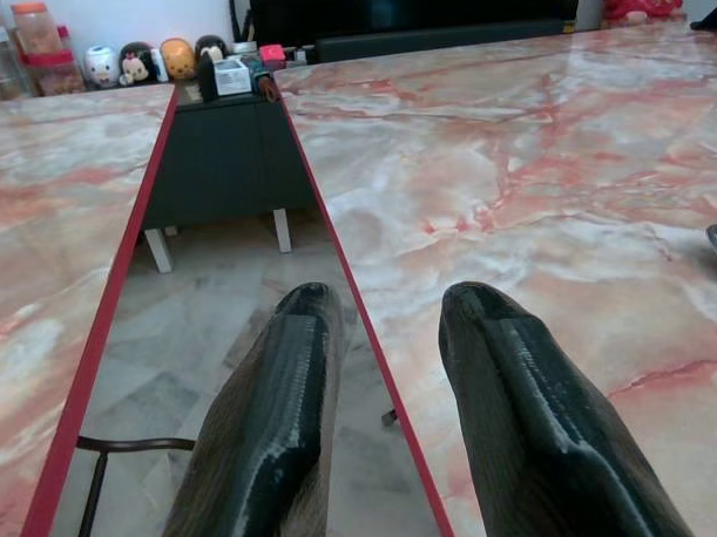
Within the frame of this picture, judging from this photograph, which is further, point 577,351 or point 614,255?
point 614,255

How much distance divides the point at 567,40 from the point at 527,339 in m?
0.940

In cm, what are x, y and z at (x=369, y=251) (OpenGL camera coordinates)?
(0.7, 1.1, -31.3)

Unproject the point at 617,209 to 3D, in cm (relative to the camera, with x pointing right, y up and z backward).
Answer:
(18.5, 4.2, -33.4)

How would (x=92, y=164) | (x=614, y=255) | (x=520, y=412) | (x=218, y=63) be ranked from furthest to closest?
(x=218, y=63) → (x=92, y=164) → (x=614, y=255) → (x=520, y=412)

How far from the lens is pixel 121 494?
91.2cm

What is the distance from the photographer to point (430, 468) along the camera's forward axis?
0.608 ft

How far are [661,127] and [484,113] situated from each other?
0.565 ft

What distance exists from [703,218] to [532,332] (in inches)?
12.67

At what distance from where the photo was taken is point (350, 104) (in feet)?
1.921

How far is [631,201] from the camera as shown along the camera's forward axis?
34.2 centimetres

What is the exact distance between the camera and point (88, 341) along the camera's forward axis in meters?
0.262

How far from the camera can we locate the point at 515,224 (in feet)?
1.072

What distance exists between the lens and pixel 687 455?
0.182 metres

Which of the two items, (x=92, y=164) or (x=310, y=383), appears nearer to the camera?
(x=310, y=383)

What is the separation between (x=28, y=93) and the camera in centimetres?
123.0

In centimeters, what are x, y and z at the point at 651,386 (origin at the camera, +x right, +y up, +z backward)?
(13.1, -5.3, -21.0)

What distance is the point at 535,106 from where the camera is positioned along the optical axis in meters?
0.533

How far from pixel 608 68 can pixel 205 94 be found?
928mm

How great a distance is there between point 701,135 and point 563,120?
12.1cm

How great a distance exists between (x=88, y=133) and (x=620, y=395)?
0.617m

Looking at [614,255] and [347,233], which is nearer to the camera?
[614,255]

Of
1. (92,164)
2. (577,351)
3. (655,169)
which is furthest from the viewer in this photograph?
(92,164)
